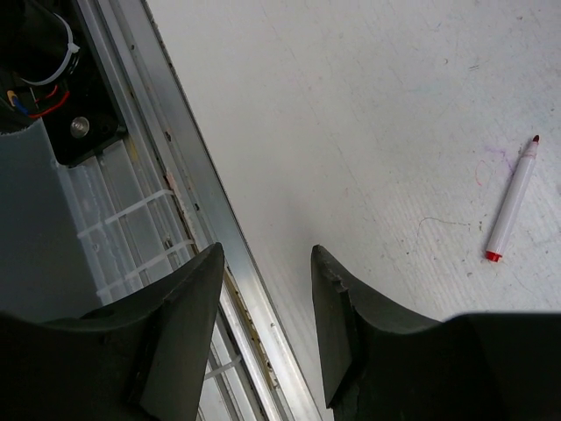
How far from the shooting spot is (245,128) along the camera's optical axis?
0.275 metres

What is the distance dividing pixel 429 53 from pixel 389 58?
0.028 m

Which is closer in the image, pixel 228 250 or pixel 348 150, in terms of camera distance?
pixel 348 150

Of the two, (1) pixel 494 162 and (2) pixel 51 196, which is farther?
(2) pixel 51 196

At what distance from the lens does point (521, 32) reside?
9.32 inches

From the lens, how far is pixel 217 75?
28.5 centimetres

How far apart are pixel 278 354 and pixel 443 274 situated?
0.132 m

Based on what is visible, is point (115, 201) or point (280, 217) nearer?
point (280, 217)

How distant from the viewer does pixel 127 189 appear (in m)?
0.297

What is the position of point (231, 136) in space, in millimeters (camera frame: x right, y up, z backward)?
(-39, 64, -277)

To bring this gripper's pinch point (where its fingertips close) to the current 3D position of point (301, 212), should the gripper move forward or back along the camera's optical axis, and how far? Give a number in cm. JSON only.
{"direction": "forward", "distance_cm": 11.0}

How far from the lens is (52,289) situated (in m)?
0.304

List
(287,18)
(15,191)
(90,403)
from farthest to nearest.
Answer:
(15,191), (287,18), (90,403)

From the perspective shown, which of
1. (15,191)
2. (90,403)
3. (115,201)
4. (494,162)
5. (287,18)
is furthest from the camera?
(15,191)

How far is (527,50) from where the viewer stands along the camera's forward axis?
0.235 m

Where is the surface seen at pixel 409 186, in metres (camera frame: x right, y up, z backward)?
(0.092, 0.021, -0.244)

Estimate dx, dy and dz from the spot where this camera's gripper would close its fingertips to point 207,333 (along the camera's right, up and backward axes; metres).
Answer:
(-0.020, -0.025, 0.027)

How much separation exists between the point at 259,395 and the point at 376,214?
161mm

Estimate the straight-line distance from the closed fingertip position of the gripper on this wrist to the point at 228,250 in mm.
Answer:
133

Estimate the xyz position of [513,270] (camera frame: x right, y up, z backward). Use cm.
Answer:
(15.4, -3.6, -22.5)

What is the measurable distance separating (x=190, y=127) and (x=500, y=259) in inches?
10.14

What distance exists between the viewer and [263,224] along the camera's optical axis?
26.5 cm

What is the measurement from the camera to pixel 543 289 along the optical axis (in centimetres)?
22.0

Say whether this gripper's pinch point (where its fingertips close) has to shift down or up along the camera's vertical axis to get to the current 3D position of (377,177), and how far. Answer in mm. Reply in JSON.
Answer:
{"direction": "up", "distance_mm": 44}

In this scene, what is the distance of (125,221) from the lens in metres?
0.294

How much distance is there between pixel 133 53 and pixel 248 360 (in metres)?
0.296

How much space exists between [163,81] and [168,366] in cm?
29.0
